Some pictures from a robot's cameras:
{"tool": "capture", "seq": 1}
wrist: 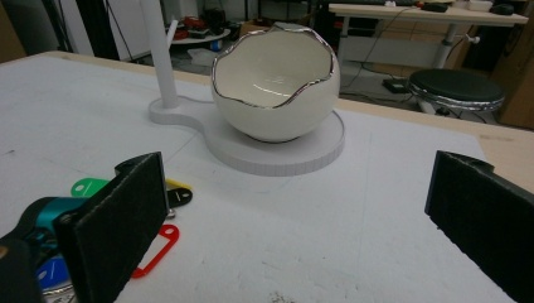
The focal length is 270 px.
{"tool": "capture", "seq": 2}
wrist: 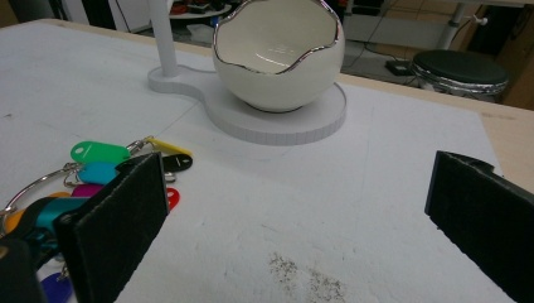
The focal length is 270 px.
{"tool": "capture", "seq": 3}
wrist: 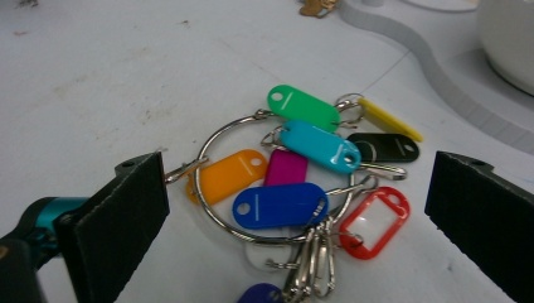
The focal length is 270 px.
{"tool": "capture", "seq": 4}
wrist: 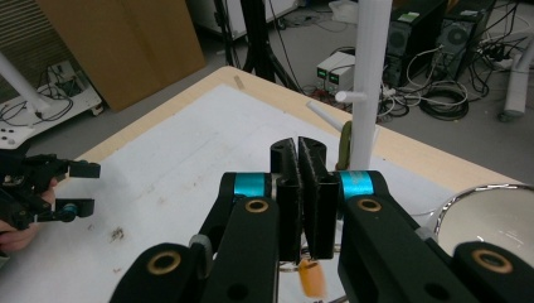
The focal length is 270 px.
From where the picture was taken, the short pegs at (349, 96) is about 0.2 meters away.
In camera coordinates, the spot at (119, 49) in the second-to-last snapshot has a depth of 0.2 meters.
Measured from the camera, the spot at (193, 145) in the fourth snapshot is 0.5 meters away.
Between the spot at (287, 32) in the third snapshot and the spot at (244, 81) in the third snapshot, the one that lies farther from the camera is the spot at (287, 32) in the third snapshot.
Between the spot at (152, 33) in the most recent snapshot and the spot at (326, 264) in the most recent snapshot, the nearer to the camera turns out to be the spot at (326, 264) in the most recent snapshot.
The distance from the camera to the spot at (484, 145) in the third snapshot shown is 0.2 meters.
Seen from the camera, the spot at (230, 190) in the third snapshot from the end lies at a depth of 0.2 meters.
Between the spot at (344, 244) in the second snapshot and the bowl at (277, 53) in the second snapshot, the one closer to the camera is the spot at (344, 244) in the second snapshot.
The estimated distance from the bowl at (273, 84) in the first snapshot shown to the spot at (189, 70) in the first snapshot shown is 2.2 meters.
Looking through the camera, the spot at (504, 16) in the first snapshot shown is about 1.3 meters away.
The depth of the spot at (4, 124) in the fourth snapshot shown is 1.7 meters.
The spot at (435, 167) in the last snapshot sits 0.4 meters from the camera.
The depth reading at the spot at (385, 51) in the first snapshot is 1.7 meters.
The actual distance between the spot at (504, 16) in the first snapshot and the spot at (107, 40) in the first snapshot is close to 1.8 meters.
